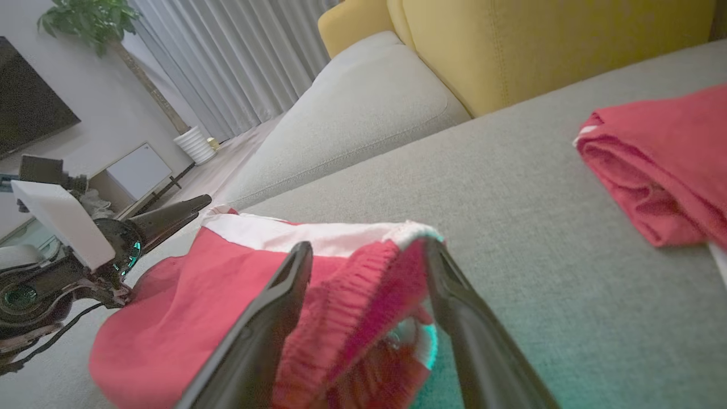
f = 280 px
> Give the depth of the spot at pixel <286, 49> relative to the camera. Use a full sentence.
From where the picture was taken, the spot at pixel <286, 49> is about 3.2 metres away.
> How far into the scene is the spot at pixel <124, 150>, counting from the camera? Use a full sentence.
The scene depth at the spot at pixel <124, 150> is 2.6 metres.
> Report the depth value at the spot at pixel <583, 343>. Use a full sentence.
The scene depth at the spot at pixel <583, 343> is 0.1 metres.
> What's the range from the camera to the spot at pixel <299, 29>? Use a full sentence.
The spot at pixel <299, 29> lies at roughly 3.1 metres from the camera.
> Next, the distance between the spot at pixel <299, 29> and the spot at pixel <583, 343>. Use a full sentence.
Taking depth into account, the spot at pixel <299, 29> and the spot at pixel <583, 343> are 3.9 metres apart.
